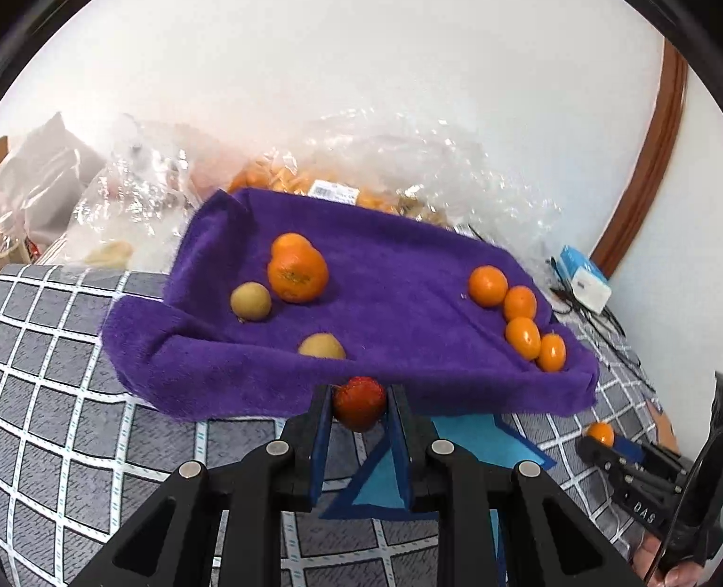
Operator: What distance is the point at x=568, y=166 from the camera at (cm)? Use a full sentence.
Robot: Seen from the camera, the point at x=568, y=166 lies at a depth of 41.8 cm.
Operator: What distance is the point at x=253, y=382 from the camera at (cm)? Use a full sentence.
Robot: Seen from the camera, the point at x=253, y=382 lies at a depth of 12.3 cm.
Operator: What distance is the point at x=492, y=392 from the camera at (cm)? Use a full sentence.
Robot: Seen from the camera, the point at x=492, y=392 lies at a depth of 16.1 cm.
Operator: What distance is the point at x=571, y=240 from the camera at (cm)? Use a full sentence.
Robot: Seen from the camera, the point at x=571, y=240 lies at a depth of 52.0 cm.
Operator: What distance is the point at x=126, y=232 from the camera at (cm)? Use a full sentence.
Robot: Seen from the camera, the point at x=126, y=232 lies at a depth of 19.9 cm.
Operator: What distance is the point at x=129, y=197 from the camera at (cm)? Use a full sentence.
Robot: Seen from the camera, the point at x=129, y=197 lies at a depth of 20.3 cm.
